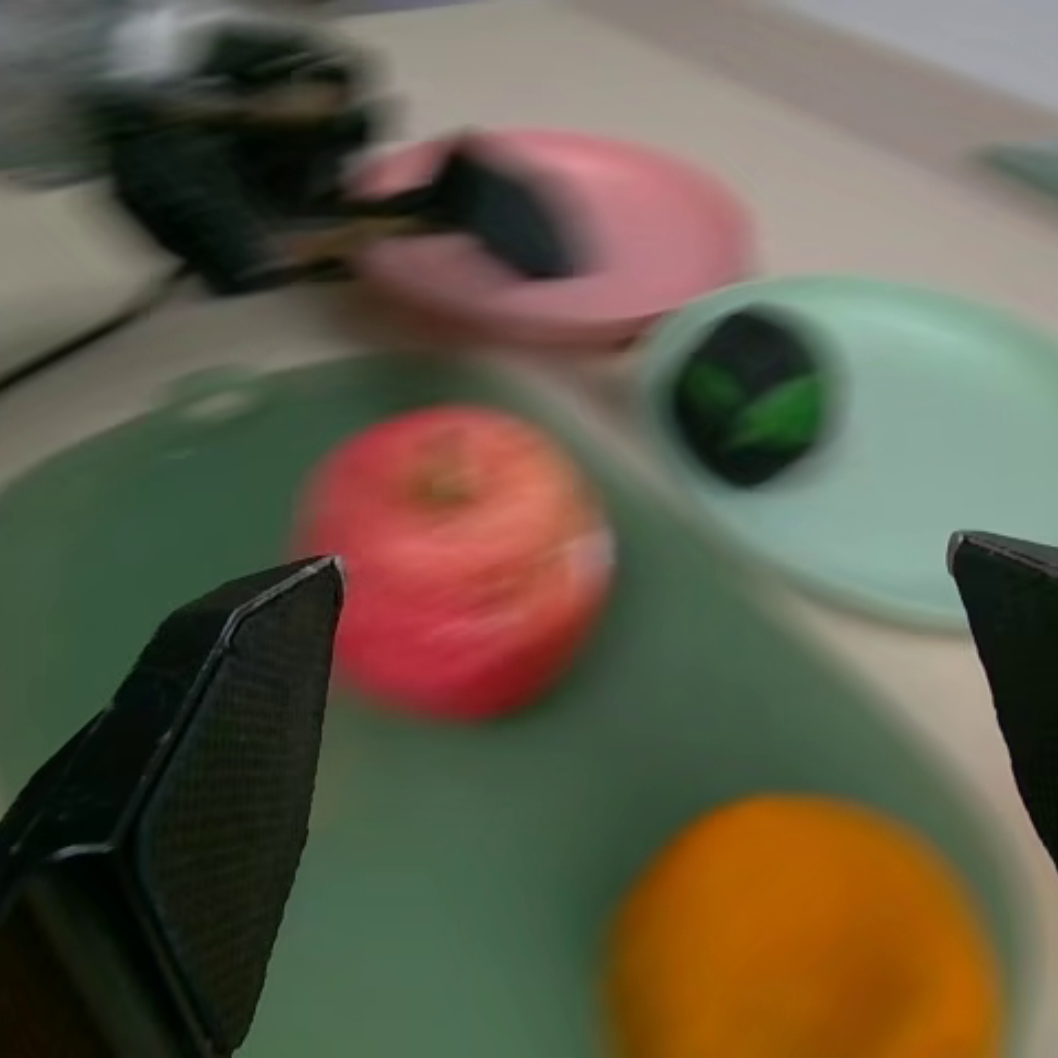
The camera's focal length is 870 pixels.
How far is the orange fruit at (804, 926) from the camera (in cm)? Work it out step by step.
Physical size: about 6.9 cm
Endpoints: (613, 926), (979, 926)
Size in the image = 979 - 613 = 366 px
Distance from the camera = focal length * physical size / size in the image = 870 * 6.9 / 366 = 16.4 cm
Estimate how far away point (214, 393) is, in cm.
32.6
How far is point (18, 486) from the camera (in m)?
0.289
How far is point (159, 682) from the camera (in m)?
0.067
